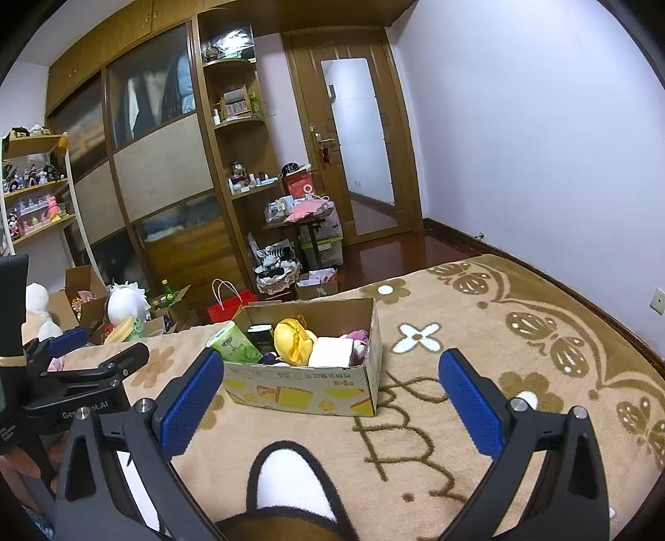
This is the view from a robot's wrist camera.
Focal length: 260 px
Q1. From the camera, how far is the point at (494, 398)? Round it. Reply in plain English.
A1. About 7 centimeters.

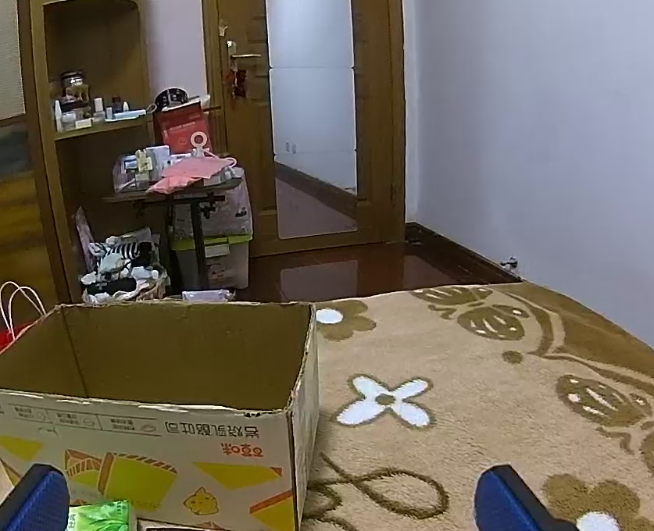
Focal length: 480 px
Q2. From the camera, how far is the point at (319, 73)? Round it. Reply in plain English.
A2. About 211 centimeters.

